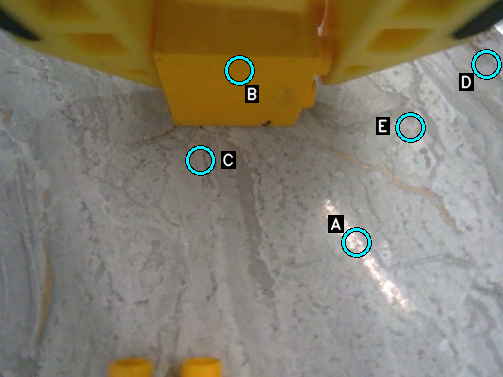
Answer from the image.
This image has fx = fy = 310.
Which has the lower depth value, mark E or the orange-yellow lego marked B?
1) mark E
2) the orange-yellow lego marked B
2
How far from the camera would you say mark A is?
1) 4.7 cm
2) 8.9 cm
2
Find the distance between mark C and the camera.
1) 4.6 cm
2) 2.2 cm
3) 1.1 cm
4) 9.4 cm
4
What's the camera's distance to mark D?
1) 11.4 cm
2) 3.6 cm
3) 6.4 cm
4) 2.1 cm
1
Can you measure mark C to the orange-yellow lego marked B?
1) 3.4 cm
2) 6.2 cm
1
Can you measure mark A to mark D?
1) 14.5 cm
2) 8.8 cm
2
